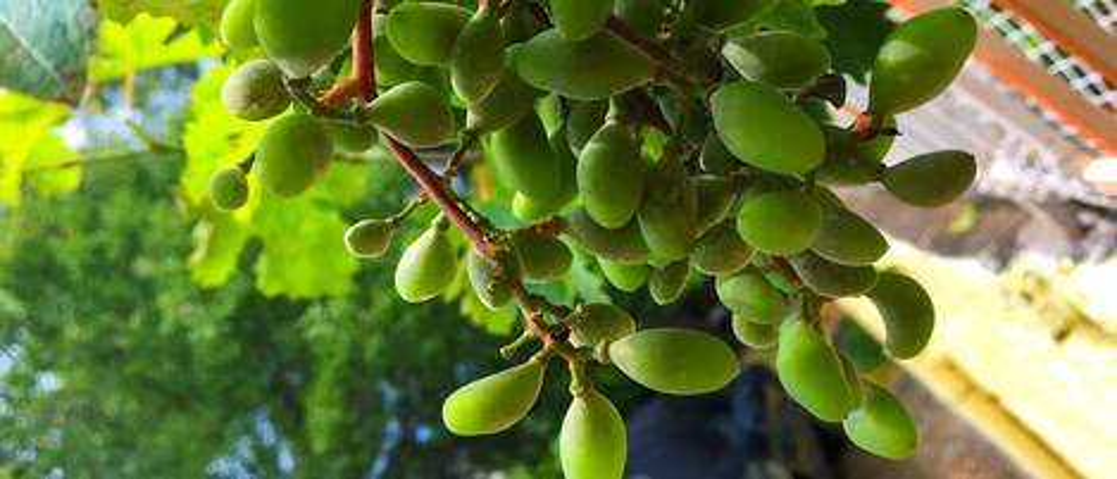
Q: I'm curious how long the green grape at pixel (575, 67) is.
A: 1.8 centimetres
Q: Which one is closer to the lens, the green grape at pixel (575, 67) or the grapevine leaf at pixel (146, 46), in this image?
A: The green grape
